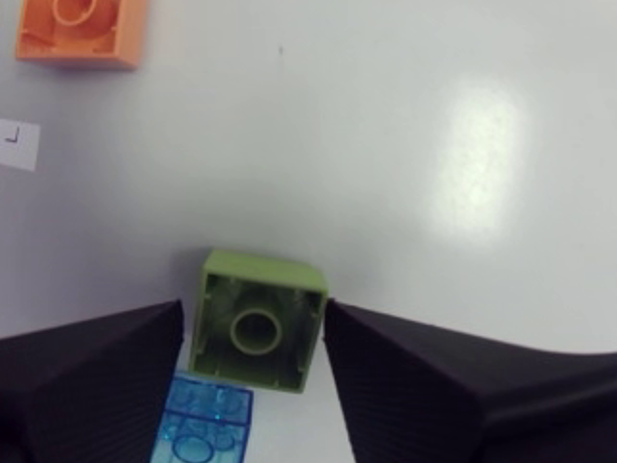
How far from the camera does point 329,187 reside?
0.126 meters

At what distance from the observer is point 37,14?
0.090 metres

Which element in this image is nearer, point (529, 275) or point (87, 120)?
point (87, 120)

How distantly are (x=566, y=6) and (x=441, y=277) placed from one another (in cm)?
10.4

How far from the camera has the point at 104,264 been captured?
0.413 feet

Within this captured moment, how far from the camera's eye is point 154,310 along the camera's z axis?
0.106m

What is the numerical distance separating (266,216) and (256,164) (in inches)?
0.60

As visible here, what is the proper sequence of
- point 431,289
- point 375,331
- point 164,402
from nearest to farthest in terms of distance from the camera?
point 375,331 → point 164,402 → point 431,289

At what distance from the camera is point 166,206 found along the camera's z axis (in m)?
0.123

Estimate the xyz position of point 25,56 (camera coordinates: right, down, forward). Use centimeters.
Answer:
(-7.3, -4.5, 9.0)

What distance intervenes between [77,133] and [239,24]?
0.059m

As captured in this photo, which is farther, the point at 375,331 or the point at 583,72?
the point at 583,72

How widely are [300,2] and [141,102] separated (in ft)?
0.181

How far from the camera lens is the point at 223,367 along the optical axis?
126mm

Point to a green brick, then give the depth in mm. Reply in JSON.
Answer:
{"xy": [260, 321], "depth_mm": 127}

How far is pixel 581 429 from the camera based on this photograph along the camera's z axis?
0.051 metres

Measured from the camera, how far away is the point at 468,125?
0.409 ft

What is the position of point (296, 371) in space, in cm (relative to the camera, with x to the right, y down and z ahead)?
(-0.3, 4.2, 12.8)
